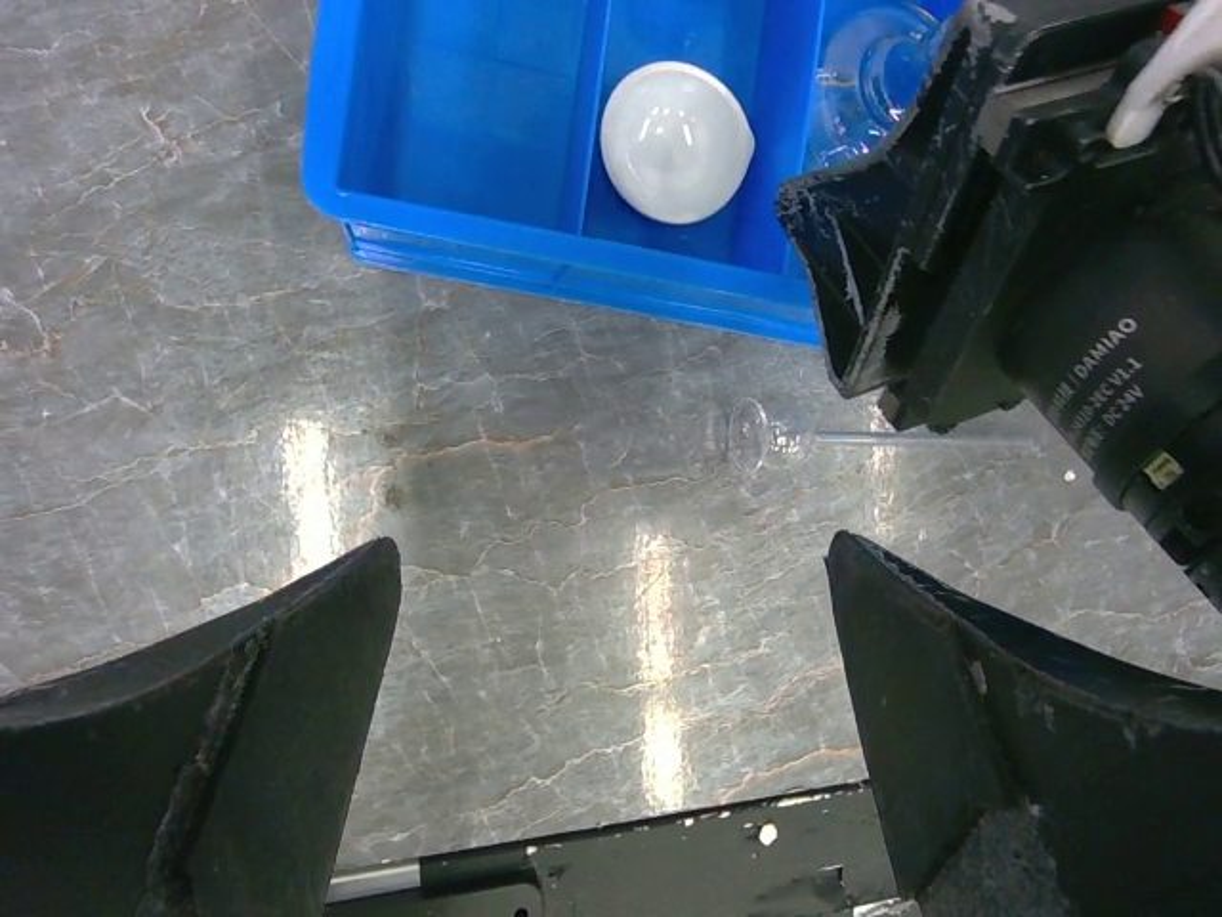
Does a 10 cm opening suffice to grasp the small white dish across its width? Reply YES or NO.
YES
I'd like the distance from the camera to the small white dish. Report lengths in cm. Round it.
31 cm
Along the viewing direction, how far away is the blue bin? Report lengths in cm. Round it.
32 cm
